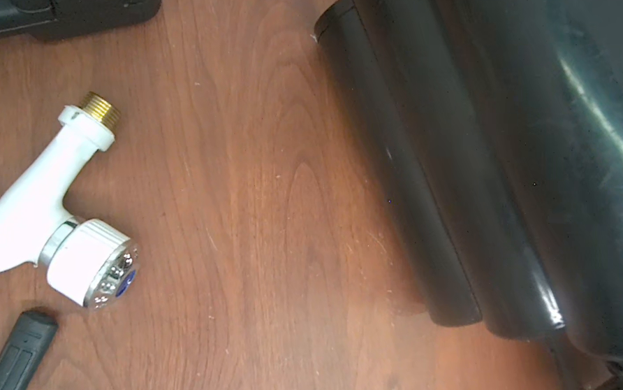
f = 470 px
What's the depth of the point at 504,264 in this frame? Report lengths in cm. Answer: 21.6 cm
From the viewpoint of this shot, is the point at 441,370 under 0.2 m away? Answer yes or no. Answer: no
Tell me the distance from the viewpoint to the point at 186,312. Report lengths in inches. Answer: 11.0 in
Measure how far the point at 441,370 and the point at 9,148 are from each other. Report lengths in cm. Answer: 28.7 cm
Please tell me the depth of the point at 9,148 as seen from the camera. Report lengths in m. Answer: 0.266 m
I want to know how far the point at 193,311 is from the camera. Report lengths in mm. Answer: 280 mm
